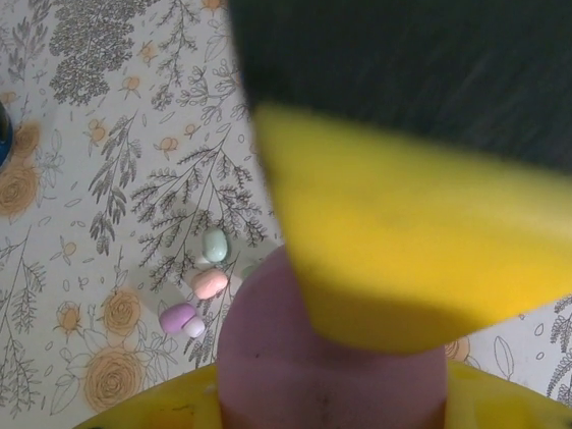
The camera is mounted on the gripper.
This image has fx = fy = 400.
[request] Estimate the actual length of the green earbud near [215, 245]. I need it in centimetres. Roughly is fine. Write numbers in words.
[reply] Two centimetres
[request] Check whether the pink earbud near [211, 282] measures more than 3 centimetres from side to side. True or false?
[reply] False
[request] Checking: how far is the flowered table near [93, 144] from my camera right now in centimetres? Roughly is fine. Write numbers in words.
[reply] Thirty centimetres
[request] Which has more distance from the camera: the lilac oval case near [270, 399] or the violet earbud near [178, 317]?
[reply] The violet earbud
